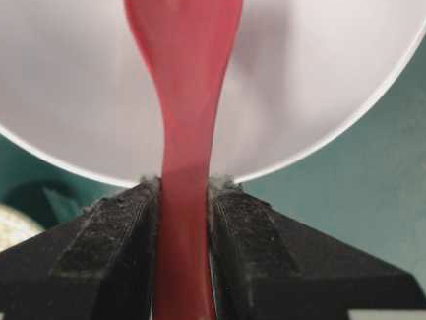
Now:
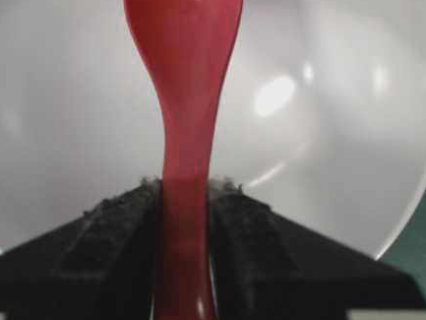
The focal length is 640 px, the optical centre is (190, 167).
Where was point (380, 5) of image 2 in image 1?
out of view
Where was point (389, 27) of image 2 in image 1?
out of view
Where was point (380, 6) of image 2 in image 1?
out of view
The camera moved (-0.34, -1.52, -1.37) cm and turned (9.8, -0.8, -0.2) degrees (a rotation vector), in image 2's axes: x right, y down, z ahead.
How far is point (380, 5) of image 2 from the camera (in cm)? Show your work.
Match in image 1: out of view, so can't triangulate
Depth ≈ 18.9 cm
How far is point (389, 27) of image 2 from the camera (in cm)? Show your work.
Match in image 1: out of view, so can't triangulate
Depth ≈ 18.9 cm
